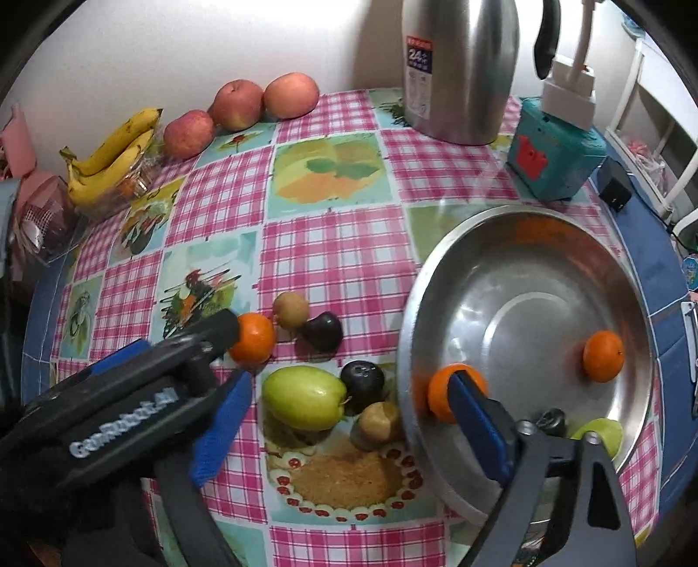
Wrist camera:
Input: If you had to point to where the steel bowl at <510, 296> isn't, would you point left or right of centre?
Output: Left
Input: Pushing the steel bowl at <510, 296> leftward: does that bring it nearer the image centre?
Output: Yes
